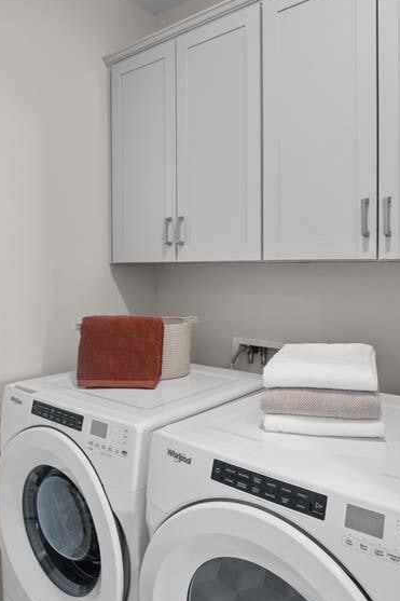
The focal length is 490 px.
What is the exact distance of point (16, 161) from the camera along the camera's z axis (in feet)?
6.46

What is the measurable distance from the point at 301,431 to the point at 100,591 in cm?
72

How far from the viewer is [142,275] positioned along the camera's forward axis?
8.19ft

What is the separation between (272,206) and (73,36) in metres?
1.19

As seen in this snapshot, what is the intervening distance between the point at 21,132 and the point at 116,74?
1.76 ft

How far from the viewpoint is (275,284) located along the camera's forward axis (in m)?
2.06

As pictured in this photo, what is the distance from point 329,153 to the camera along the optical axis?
154cm

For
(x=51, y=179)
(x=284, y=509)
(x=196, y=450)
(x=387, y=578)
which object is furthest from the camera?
(x=51, y=179)

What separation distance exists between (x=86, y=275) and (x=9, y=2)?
3.43 ft

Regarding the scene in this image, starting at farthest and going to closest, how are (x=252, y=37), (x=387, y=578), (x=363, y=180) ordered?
1. (x=252, y=37)
2. (x=363, y=180)
3. (x=387, y=578)

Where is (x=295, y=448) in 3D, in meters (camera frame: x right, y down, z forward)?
(0.22, 0.34, 1.11)

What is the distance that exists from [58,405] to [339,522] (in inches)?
38.4

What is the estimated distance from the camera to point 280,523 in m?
0.92

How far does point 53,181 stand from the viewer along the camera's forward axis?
6.89ft

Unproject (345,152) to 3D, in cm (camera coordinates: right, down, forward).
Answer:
(44, -44, 151)

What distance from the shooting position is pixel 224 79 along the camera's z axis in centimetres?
182

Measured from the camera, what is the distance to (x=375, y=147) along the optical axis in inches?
56.9

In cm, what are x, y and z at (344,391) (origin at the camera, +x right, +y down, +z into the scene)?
(37, 23, 122)

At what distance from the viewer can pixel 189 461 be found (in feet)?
3.69

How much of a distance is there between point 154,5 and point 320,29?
46.8 inches

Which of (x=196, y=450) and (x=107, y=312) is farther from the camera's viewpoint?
(x=107, y=312)

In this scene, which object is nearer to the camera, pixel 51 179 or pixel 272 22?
pixel 272 22
